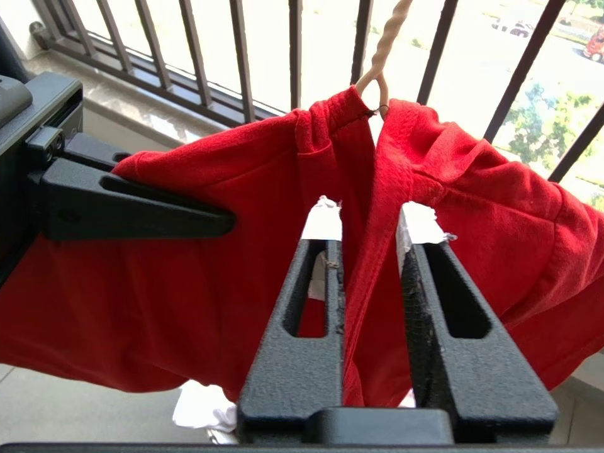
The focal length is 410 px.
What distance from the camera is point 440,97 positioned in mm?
726

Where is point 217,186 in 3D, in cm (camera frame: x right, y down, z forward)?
(-3.3, -1.6, 16.7)

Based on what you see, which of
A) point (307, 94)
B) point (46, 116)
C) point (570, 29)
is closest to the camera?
point (46, 116)

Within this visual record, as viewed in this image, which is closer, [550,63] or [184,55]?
[550,63]

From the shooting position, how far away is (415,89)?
733 mm

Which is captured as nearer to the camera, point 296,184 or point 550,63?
point 296,184

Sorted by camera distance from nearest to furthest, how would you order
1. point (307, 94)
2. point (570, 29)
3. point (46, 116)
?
point (46, 116)
point (570, 29)
point (307, 94)

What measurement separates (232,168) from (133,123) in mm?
1071

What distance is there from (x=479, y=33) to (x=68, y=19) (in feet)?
3.63

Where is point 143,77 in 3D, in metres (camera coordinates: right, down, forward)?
(-0.413, -0.392, 1.113)

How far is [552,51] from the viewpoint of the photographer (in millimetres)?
564

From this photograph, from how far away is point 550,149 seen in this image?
2.250 feet

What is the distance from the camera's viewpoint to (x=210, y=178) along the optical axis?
16.7cm

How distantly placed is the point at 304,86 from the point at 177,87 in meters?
0.39

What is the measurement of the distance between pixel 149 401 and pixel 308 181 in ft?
3.23

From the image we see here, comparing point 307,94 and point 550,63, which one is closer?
point 550,63

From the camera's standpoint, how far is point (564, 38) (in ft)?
1.78

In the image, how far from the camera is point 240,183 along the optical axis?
0.16 metres

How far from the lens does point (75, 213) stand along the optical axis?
0.16 m

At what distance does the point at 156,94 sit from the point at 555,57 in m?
0.93

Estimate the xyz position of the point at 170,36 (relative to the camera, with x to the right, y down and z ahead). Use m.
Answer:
(-0.314, -0.458, 1.011)

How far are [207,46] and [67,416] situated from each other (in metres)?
0.90

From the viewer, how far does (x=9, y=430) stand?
0.95m
